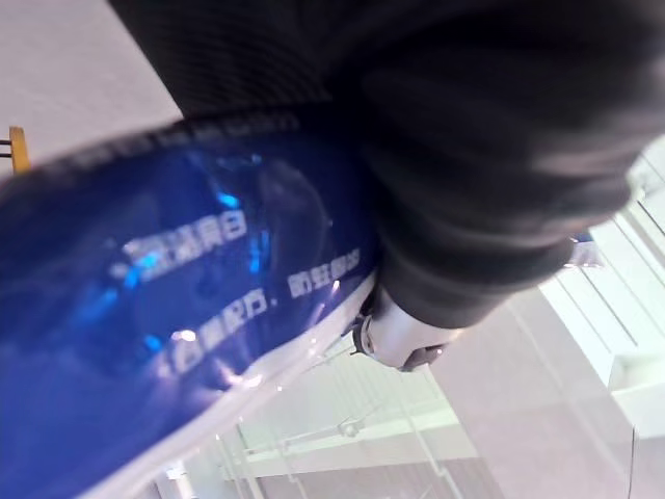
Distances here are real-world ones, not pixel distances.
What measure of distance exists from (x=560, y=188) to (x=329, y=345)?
82 millimetres

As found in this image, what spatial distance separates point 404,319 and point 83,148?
0.357 ft

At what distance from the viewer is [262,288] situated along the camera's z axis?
90 mm

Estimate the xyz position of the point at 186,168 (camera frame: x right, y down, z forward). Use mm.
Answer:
(-38, -22, 77)

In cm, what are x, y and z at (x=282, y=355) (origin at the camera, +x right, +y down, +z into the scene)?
(-1.8, 2.8, 9.4)

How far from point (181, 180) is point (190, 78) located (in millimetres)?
56

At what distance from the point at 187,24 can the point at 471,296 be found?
0.12 metres

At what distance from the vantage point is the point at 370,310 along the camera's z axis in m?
0.12

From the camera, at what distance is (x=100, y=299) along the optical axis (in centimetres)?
6.7

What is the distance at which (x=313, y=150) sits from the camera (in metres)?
0.07

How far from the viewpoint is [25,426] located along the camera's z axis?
0.06 m

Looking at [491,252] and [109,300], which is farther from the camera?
[491,252]

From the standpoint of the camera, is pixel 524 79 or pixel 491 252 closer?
pixel 524 79

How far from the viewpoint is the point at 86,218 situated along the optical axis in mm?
68

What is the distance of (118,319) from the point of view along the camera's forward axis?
0.07 metres

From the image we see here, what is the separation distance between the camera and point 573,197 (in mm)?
76

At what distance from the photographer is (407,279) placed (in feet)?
0.35

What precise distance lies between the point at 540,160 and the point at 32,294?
0.367 ft

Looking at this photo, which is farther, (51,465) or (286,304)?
(286,304)

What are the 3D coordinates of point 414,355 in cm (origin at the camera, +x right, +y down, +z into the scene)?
(3.2, 4.2, 13.9)

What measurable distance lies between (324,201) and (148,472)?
0.08 meters
